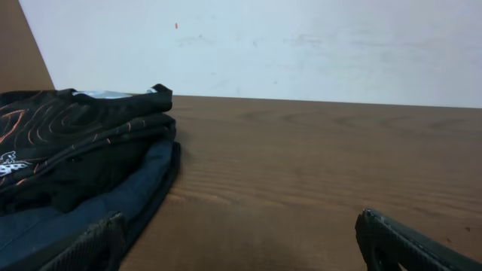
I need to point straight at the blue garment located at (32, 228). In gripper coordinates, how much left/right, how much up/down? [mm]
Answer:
Move the gripper 176mm left and 87mm down.
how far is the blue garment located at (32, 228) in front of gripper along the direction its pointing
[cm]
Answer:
About 7.7cm, forward only.
